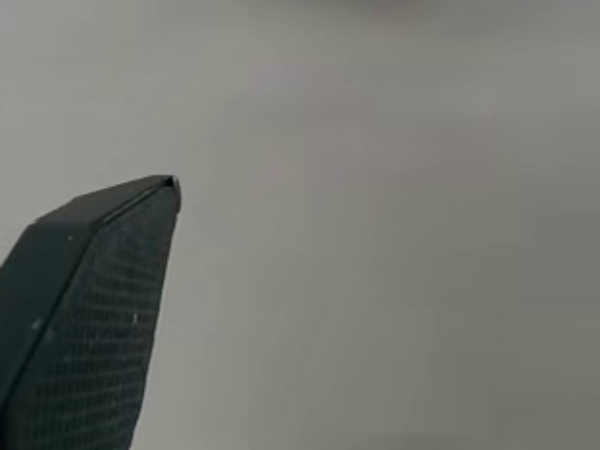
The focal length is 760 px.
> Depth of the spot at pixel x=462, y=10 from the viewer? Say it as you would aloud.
eighteen centimetres
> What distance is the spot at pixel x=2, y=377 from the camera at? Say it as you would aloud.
six centimetres
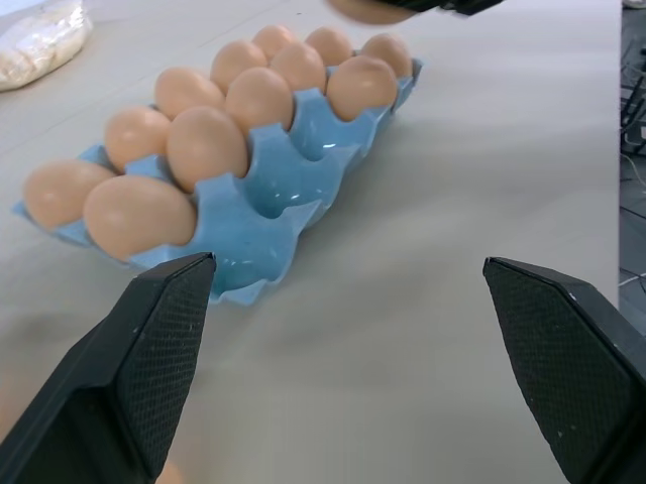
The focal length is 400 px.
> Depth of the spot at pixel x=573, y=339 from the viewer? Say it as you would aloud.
seven centimetres
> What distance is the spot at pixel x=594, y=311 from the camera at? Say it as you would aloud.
seven centimetres
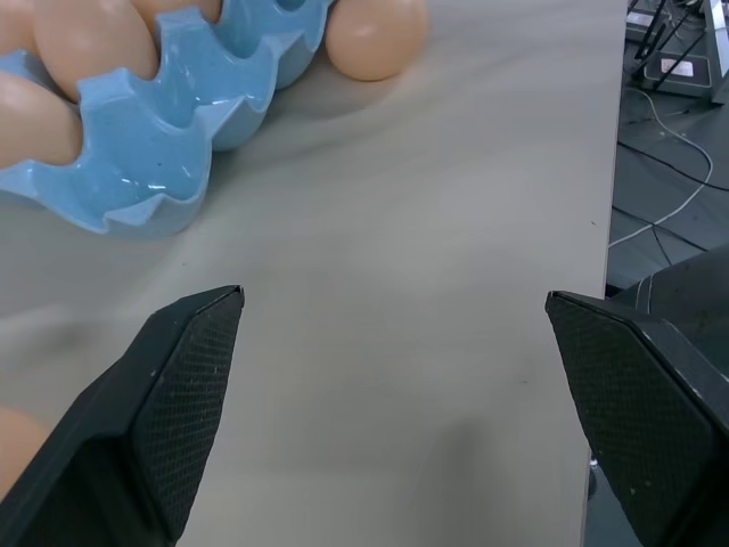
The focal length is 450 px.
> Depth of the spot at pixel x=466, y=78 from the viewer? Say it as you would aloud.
twenty-two centimetres
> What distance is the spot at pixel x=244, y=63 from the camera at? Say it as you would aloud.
seventeen centimetres
